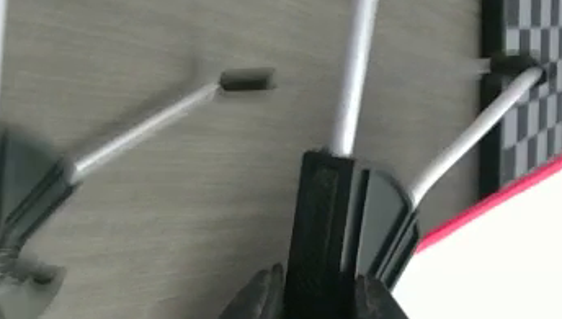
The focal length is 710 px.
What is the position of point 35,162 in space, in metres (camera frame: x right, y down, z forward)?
(-0.089, 0.001, 0.263)

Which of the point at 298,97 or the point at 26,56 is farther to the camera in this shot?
the point at 298,97

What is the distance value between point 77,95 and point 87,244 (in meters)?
0.06

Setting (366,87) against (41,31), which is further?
(366,87)

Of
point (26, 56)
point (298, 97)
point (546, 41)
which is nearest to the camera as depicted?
point (26, 56)

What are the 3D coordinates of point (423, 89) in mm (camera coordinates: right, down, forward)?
(109, -53, 532)

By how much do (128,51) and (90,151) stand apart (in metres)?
0.04

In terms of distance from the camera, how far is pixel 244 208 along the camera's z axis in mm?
366

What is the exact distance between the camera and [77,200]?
0.28m

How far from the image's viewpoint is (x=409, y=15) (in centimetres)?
50.2

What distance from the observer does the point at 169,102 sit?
0.32 m

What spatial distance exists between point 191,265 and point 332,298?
20.4 centimetres

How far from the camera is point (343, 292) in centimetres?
14.0

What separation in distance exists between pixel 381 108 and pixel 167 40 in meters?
0.20

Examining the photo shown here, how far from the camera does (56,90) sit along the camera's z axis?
0.882 feet

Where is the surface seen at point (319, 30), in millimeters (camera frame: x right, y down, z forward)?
(23, -74, 412)

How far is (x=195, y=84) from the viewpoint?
0.33 m

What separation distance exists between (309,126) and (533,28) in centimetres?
36.7

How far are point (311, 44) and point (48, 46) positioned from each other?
17.4 cm

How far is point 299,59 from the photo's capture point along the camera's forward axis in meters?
0.40

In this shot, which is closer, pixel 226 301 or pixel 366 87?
pixel 226 301

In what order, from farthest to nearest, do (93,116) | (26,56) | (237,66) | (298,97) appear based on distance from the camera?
(298,97) > (237,66) > (93,116) > (26,56)

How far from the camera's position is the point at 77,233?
0.28 m
